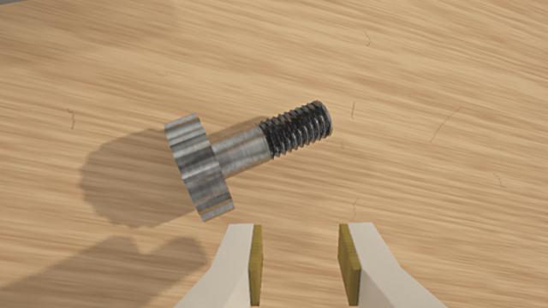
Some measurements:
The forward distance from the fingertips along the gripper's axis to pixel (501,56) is 0.098 m.
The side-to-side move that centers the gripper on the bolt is 0.021 m left.
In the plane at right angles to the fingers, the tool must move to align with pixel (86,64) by 0.085 m left and 0.048 m up.
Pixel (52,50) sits 0.121 m from the gripper's fingertips.
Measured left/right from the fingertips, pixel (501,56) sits 0.110 m right.
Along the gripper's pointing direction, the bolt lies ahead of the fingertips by 0.023 m.
